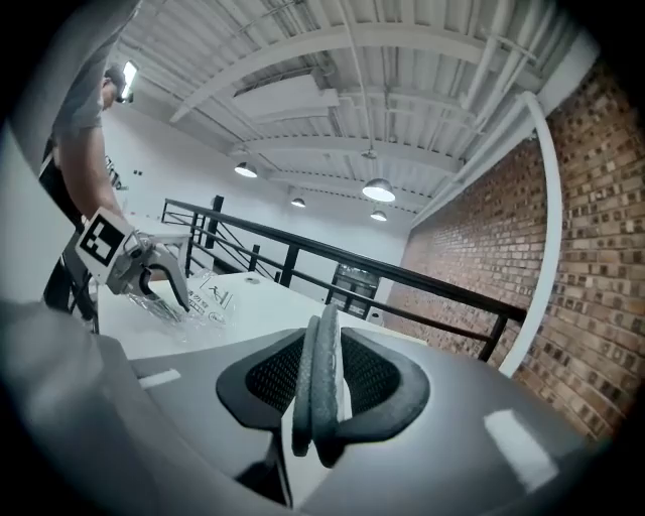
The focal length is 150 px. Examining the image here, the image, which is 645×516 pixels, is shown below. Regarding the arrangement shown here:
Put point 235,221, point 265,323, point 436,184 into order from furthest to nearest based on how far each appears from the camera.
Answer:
point 436,184
point 235,221
point 265,323

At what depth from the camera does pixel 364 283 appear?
5.90m

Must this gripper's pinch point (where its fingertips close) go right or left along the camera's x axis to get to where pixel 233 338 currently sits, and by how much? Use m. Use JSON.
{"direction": "left", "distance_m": 0.181}

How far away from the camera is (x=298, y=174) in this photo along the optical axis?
16.037 feet

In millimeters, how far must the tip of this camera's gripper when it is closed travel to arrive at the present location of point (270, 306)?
395

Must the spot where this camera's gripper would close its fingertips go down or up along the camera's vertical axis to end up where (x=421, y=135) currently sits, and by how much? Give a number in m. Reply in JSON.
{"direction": "up", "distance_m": 1.915}

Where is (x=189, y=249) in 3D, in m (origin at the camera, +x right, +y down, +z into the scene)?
(-1.560, -0.054, 1.425)

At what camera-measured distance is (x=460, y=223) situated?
175.4 centimetres

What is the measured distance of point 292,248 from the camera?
3.178 feet

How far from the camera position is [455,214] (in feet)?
6.44

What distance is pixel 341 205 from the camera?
5753mm

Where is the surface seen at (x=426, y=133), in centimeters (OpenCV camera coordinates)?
(156.1, -184.2, 168.9)

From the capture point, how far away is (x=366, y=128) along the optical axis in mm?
2117

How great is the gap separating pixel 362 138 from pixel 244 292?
3.15 m

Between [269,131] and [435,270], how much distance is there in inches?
174.02

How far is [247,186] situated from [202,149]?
1859 mm

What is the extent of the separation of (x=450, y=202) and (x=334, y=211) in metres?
4.17

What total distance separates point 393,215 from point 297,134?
4.17m

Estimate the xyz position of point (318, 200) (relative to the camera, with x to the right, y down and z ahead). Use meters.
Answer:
(-0.223, -2.193, 5.957)

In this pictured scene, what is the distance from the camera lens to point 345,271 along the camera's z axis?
6014mm

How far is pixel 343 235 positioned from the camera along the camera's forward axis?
5.79 meters

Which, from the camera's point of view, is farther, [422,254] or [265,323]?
[422,254]

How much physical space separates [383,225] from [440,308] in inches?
165.12

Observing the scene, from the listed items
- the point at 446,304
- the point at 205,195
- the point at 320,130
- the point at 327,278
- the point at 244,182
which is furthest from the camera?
the point at 327,278

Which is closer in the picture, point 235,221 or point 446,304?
point 235,221

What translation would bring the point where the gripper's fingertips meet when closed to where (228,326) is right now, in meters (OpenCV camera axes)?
(-0.206, 0.107, 0.179)

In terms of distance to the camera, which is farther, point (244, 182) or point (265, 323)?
point (244, 182)
